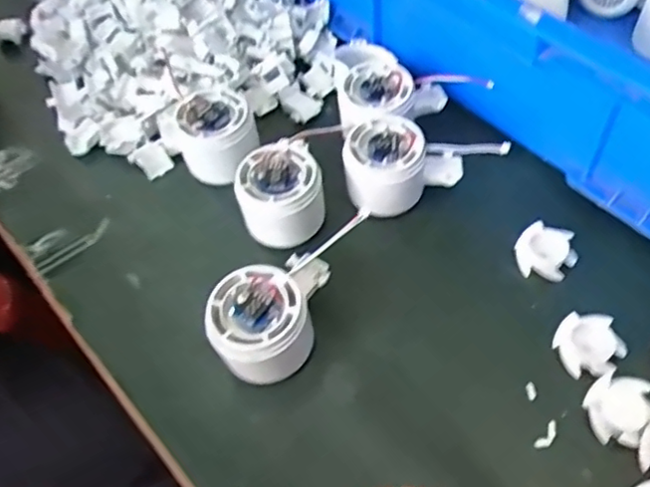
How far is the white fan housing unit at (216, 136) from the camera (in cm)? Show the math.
Opposite edges: (216, 86), (216, 185)
True size: about 7.6 cm
Apparent size = 185 - 86 = 99 px
Focal length: about 600 px
Depth = focal length * true size / apparent size = 600 * 7.6 / 99 = 46.1 cm
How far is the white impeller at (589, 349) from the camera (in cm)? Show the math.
Opposite edges: (551, 346), (626, 346)
True size: about 4.8 cm
Apparent size = 626 - 551 = 75 px
Depth = focal length * true size / apparent size = 600 * 4.8 / 75 = 38.4 cm
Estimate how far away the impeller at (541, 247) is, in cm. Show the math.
Opposite edges: (514, 255), (577, 255)
True size: about 4.4 cm
Apparent size = 577 - 514 = 63 px
Depth = focal length * true size / apparent size = 600 * 4.4 / 63 = 41.9 cm
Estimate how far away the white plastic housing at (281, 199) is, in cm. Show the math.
Opposite edges: (279, 143), (279, 249)
True size: about 7.5 cm
Apparent size = 249 - 143 = 106 px
Depth = focal length * true size / apparent size = 600 * 7.5 / 106 = 42.5 cm
